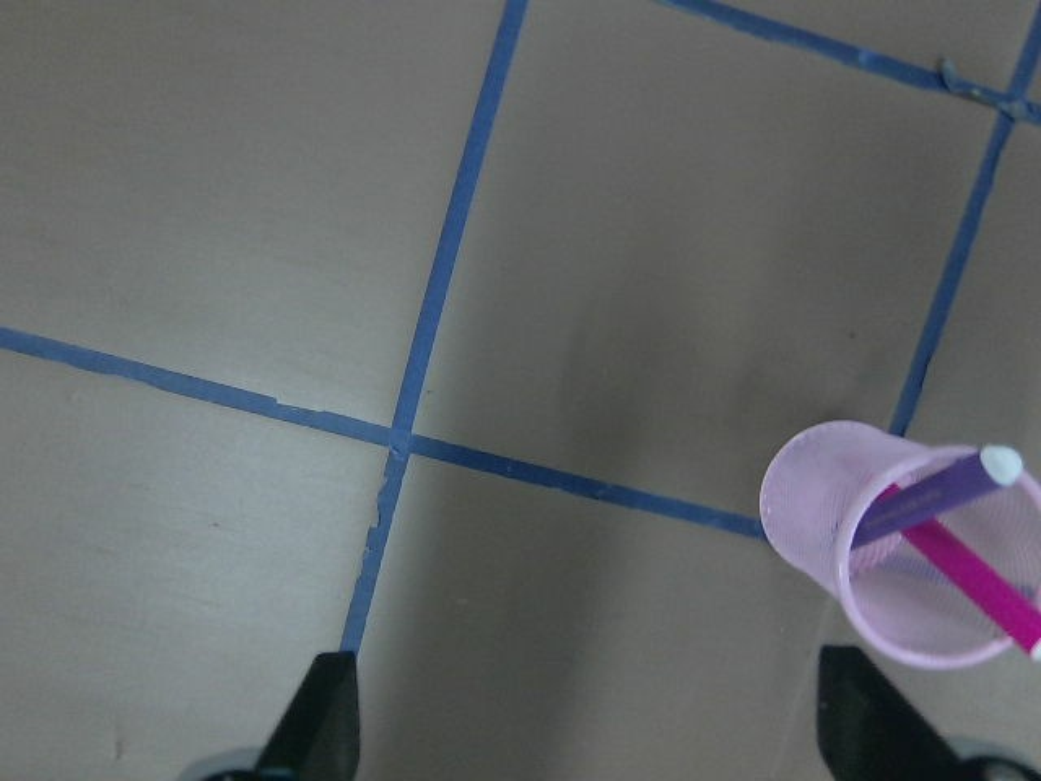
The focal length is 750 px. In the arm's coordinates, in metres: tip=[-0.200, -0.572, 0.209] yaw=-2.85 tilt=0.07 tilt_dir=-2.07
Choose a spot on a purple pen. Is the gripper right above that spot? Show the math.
Purple pen: at (988, 471)
Going straight down, the gripper lands at: (531, 480)
Error right in the image ≈ 0.159 m
Error up in the image ≈ 0.019 m
Image right, in the arm's axes = (cos(yaw), sin(yaw)) = (cos(-2.85), sin(-2.85)) = (-0.958, -0.287)
Image up, in the arm's axes = (-sin(yaw), cos(yaw)) = (0.287, -0.958)
Move = error right × image right + error up × image up = 0.159 × (-0.958, -0.287) + 0.019 × (0.287, -0.958) = (-0.147, -0.064) m
Goal = tip + move = (-0.200, -0.572) + (-0.147, -0.064) = (-0.347, -0.636) m
Distance to move = √((-0.147)² + (-0.064)²) = 0.160 m
Lined up (within 0.02 m)? 0.160 ≥ 0.02, so no
